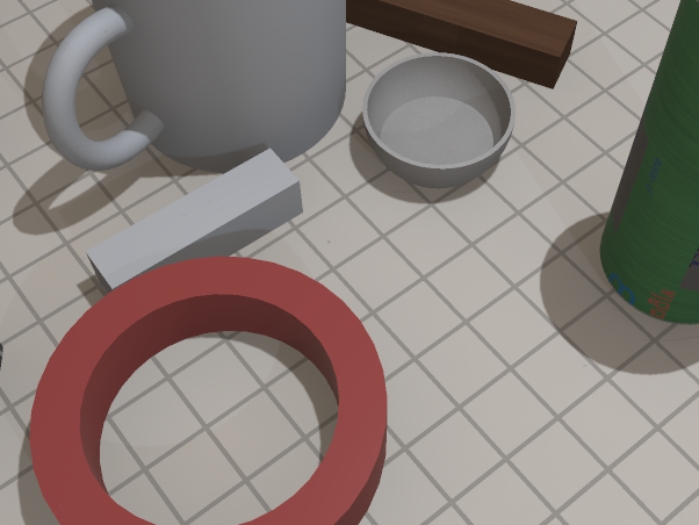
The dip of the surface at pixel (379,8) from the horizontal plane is 90°.
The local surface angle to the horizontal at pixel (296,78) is 89°.
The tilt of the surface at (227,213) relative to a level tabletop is 1°.
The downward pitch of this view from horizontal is 57°.
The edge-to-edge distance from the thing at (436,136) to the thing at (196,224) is 3 centimetres.
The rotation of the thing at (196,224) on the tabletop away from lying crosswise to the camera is 36°.
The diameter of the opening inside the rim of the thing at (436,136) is 5 centimetres.
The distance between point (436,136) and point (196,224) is 10 centimetres.
